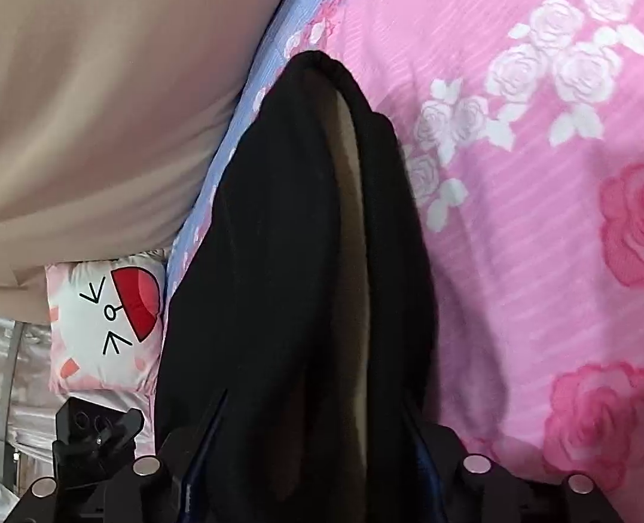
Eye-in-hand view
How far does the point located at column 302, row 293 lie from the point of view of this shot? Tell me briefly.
0.089 metres.
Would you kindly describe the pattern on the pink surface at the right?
It has white and darker pink roses with leaves on a pink background.
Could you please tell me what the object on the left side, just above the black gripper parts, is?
A small cushion with a face
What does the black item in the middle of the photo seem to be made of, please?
Soft fabric
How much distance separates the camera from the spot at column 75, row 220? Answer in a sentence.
It's roughly 0.618 metres from the lens.
